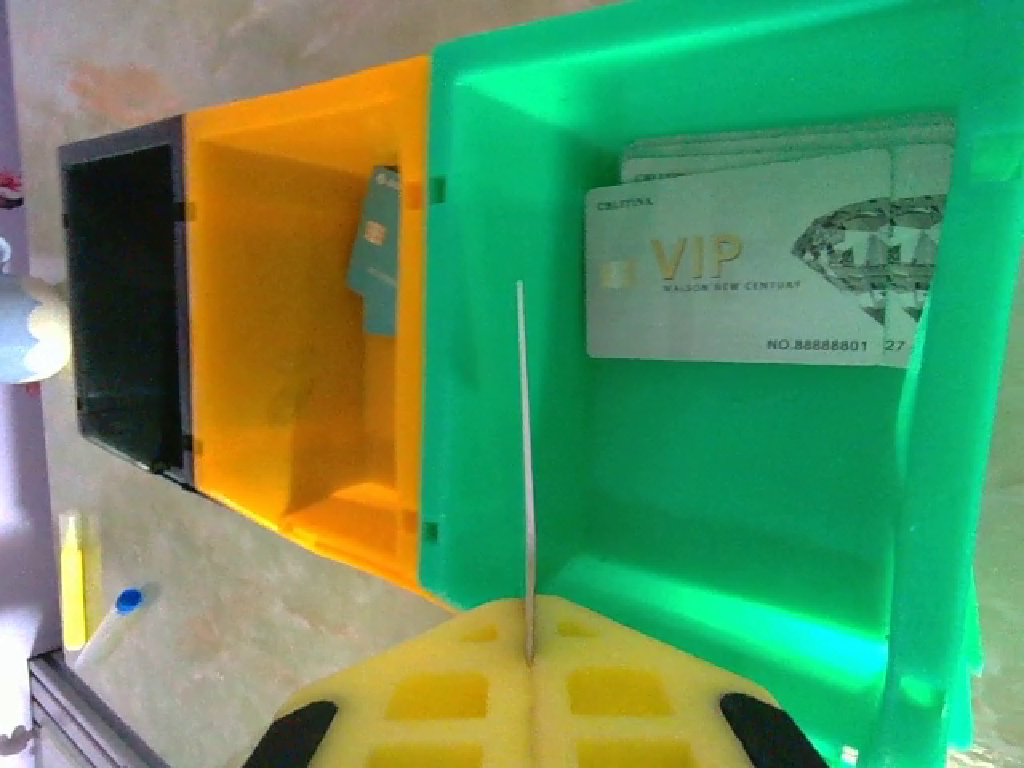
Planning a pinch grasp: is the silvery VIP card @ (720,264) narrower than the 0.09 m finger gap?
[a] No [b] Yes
b
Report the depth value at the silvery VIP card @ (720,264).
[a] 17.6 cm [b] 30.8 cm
a
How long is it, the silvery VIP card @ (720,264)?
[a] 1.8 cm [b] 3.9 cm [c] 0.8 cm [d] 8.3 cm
d
